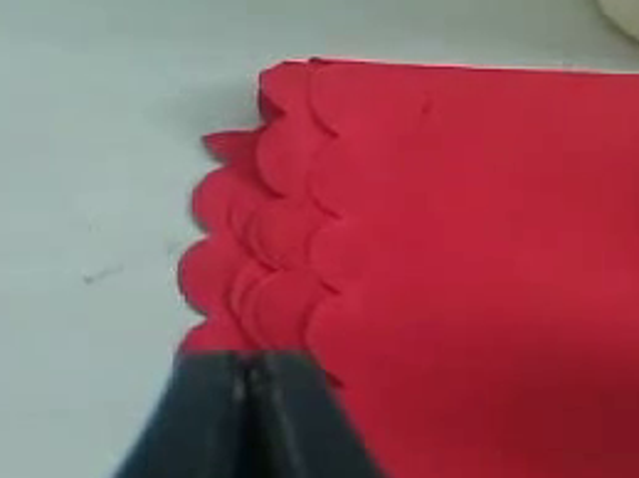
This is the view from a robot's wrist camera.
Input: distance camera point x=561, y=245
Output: 395 millimeters
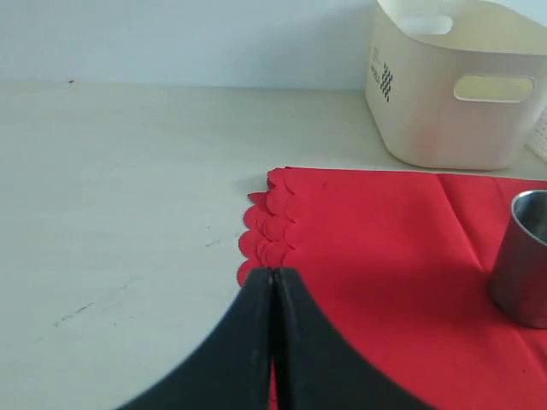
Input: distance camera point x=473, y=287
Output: 336 millimeters
